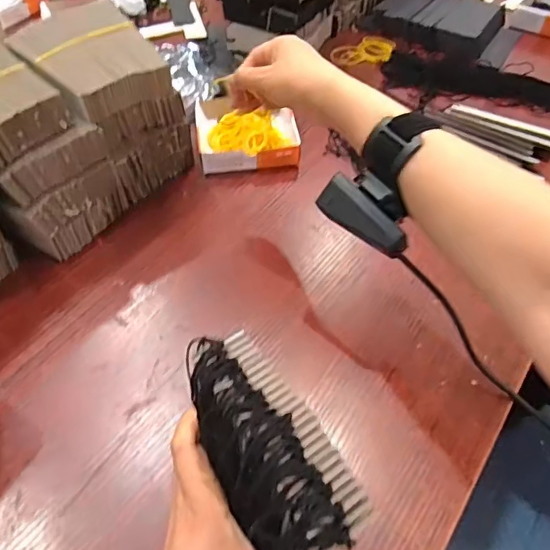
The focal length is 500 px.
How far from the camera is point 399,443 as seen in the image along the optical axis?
1.211ft

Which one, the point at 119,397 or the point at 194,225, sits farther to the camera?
the point at 194,225

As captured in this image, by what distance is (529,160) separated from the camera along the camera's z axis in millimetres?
551

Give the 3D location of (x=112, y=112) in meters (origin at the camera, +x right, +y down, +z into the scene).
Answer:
(-0.148, -0.148, 0.448)

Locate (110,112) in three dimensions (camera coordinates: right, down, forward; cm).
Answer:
(-14.9, -14.8, 44.6)

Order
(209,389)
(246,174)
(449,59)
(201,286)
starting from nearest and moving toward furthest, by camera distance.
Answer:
(209,389) → (201,286) → (246,174) → (449,59)

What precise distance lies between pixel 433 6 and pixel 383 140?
564 millimetres

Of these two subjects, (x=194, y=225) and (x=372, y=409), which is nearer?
(x=372, y=409)

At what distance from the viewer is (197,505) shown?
0.266 meters

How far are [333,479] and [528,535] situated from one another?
940 millimetres

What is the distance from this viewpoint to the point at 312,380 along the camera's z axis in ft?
1.318

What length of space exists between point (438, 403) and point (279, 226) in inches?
8.93

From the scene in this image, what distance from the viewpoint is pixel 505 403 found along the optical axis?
38.1 centimetres

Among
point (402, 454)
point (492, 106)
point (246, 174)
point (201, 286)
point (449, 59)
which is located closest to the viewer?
point (402, 454)

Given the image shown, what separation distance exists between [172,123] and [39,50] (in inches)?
5.33

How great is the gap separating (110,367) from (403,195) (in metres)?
0.261

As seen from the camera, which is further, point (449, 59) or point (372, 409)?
point (449, 59)

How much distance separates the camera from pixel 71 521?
1.083 ft

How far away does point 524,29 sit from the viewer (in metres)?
0.801

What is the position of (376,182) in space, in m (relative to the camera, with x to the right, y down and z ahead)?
(0.071, -0.065, 0.355)

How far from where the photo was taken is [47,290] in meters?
0.447

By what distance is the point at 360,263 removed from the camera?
1.545ft

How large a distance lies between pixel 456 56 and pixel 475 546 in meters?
0.880
